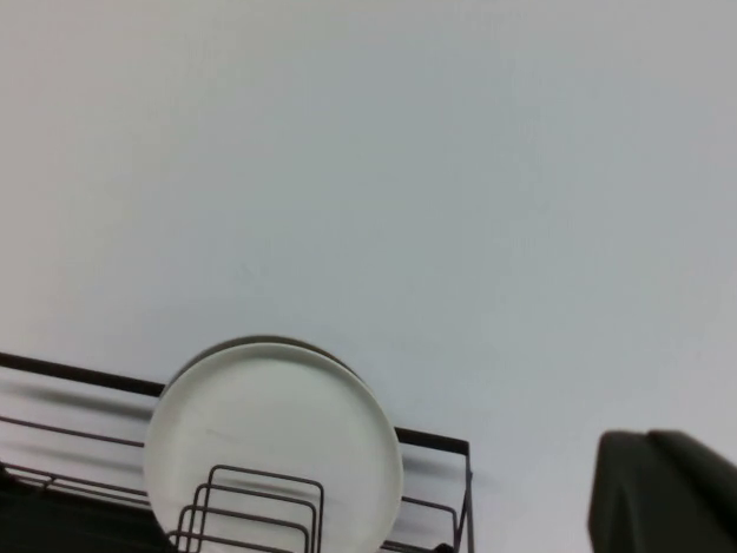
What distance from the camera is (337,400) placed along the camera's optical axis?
531mm

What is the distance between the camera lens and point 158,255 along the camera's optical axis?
58.0 cm

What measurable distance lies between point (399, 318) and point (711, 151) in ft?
0.87

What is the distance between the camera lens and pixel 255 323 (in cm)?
58.8

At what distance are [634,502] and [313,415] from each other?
45.6 cm

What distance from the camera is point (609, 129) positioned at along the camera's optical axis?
53.8cm

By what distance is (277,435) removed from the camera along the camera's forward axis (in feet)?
1.76

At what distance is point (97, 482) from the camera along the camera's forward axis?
0.59 metres

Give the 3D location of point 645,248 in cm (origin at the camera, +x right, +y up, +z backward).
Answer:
(21.4, 2.2, -55.9)

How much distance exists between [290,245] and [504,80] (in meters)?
0.20

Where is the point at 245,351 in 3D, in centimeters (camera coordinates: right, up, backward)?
(-9.0, -5.6, -52.4)

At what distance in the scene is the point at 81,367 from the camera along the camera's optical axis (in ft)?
1.97

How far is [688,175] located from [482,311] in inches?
7.23

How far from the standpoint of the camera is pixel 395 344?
58.7 cm

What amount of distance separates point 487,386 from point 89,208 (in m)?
0.35

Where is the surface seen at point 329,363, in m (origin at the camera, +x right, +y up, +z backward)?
(-0.028, -0.064, -0.519)

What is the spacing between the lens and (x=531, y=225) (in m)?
0.56

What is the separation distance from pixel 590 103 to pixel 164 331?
0.38 m
